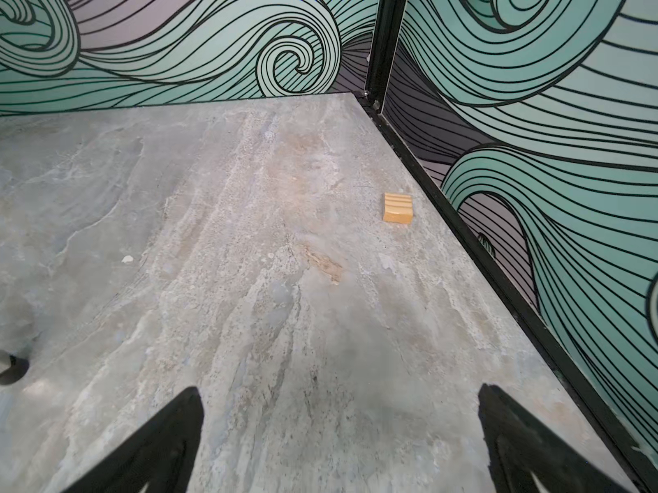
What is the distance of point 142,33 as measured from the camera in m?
0.37

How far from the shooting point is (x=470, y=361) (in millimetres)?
218

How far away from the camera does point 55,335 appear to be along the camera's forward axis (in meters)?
0.21

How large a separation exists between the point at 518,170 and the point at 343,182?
191mm

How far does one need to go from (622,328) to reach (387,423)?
222 millimetres

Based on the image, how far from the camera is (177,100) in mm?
440

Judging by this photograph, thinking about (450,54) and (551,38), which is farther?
(450,54)

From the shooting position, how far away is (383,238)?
0.28m

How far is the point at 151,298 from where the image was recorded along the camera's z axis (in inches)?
9.08

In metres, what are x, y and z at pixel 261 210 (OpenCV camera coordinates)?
(-0.070, -0.035, 0.294)

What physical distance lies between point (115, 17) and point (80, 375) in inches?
15.74

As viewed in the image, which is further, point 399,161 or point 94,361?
point 399,161

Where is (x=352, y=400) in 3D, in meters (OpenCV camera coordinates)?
(0.017, 0.102, 0.197)

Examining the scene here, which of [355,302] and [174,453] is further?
[355,302]

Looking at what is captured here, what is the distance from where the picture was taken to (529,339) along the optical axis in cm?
23.4

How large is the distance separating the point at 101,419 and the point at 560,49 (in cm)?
44.0

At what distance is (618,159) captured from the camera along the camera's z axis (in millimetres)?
213

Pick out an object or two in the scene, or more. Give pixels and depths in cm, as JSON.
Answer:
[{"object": "small wooden block", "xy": [397, 207], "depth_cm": 29.2}]
